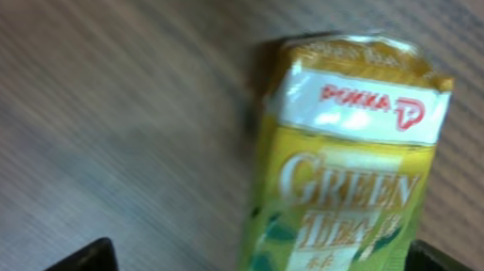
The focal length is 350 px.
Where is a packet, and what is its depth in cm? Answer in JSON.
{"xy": [358, 95], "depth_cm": 10.0}
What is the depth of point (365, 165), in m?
0.10
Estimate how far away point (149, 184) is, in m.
0.15
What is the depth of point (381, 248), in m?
0.12
